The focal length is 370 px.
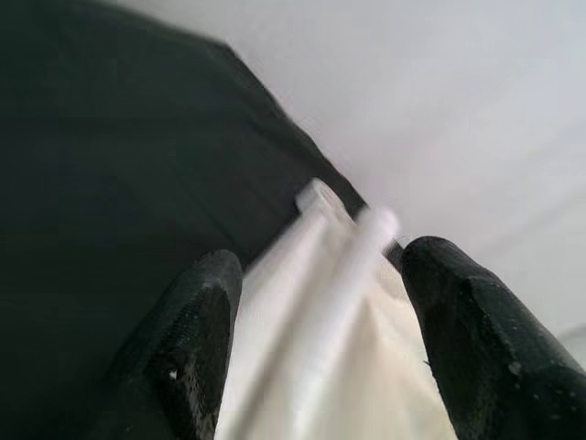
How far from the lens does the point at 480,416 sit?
6.4 cm

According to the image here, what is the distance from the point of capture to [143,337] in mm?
64

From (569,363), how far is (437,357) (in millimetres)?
27

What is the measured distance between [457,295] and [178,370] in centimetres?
5.3

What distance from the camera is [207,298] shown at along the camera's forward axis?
0.073 m

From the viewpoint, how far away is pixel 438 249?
88 millimetres

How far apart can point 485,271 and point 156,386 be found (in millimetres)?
66

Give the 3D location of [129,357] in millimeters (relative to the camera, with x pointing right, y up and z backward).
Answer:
(-28, -24, -62)

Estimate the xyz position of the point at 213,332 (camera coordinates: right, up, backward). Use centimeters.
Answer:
(-1.6, -2.4, -7.5)

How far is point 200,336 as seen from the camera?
6.7cm

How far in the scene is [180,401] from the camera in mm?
61

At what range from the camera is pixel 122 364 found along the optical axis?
61mm

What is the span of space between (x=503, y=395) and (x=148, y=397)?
5.6 cm

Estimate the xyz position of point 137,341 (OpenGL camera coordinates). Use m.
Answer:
(-0.027, -0.022, -0.064)

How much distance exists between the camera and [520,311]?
6.5 centimetres

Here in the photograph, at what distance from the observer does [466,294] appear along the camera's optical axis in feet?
0.226
